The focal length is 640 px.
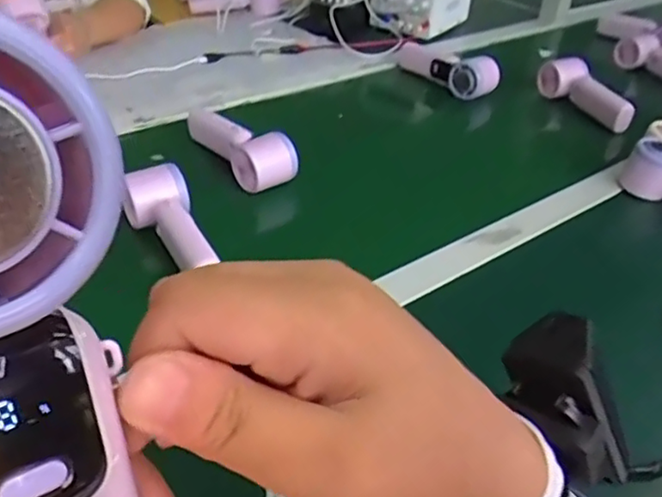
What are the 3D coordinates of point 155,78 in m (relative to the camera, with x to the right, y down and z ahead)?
(-0.254, -0.245, 0.919)

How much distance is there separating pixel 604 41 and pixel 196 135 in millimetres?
976

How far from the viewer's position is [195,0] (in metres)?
1.188

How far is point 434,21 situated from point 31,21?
715 millimetres

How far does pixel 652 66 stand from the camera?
1.213 meters

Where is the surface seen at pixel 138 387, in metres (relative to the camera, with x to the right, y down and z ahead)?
(-0.043, 0.031, 0.142)

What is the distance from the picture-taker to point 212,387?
0.146m

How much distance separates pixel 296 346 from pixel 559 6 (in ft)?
4.647

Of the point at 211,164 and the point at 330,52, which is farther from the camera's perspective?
the point at 330,52

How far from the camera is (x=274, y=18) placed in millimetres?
1210

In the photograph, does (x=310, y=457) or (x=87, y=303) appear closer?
(x=310, y=457)

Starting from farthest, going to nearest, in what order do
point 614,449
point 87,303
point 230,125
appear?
point 230,125
point 87,303
point 614,449

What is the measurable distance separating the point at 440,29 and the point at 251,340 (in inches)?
47.73

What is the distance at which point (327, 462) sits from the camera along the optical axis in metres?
0.143

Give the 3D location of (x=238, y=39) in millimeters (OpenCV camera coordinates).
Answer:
(-156, -352, 1074)

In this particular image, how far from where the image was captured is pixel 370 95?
49.02 inches

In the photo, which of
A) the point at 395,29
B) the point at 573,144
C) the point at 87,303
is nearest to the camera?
the point at 87,303

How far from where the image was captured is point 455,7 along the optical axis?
4.080ft

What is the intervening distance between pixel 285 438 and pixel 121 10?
1114 mm

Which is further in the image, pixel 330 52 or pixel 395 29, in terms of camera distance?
pixel 395 29

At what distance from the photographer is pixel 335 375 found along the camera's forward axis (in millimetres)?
150

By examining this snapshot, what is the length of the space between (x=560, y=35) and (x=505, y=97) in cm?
19.4

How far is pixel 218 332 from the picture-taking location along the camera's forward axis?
0.151 meters
